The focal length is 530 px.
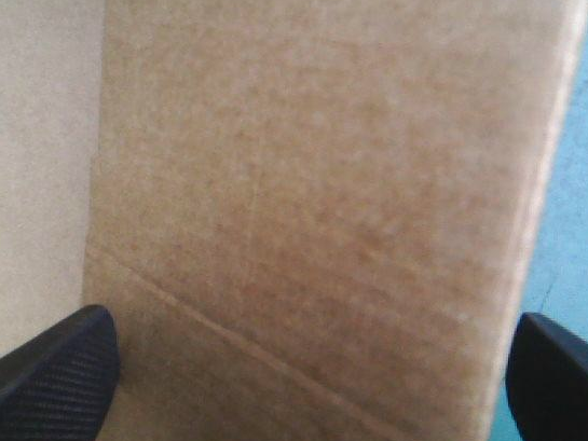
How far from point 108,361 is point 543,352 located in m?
0.090

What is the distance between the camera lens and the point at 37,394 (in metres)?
0.092

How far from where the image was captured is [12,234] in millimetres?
184

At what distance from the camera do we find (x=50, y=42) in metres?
0.175

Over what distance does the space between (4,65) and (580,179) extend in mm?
190

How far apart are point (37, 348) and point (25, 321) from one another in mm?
100

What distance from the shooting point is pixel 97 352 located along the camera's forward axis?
0.371ft

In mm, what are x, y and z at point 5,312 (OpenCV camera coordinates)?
(-99, 31, 188)

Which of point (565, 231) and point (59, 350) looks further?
point (565, 231)

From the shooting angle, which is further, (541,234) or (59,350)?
(541,234)

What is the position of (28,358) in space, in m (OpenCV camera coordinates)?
(-0.046, 0.024, 0.095)

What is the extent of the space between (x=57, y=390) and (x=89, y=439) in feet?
0.063

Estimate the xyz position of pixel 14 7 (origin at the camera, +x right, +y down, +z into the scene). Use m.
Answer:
(-0.090, -0.069, 0.175)

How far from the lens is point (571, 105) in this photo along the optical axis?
16.7 centimetres

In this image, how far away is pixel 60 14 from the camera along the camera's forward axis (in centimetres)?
17.3

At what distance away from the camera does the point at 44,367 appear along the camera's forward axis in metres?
0.094

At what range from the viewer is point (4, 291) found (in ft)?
0.615

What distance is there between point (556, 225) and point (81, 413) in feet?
0.481

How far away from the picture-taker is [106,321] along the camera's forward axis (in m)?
0.118
